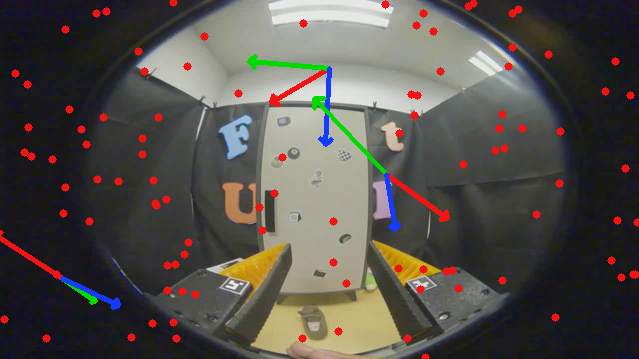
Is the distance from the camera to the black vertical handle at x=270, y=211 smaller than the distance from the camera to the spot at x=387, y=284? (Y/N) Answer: N.
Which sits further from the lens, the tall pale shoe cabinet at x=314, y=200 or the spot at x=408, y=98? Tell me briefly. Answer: The spot at x=408, y=98 is the farther one.
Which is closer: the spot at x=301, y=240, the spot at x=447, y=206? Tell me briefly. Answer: The spot at x=301, y=240 is nearer.
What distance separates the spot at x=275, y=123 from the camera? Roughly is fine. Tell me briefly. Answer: 448 mm from the camera.
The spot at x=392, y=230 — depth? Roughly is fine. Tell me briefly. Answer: 1026 mm from the camera.
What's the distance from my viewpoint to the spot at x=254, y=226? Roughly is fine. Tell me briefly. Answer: About 890 mm from the camera.
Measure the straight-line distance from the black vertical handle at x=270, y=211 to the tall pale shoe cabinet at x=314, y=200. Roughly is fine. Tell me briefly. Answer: Just about 131 mm.
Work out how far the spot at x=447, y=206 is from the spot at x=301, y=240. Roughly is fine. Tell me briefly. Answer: Roughly 884 mm in a straight line.
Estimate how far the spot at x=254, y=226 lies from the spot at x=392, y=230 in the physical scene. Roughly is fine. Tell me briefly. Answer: ~926 mm
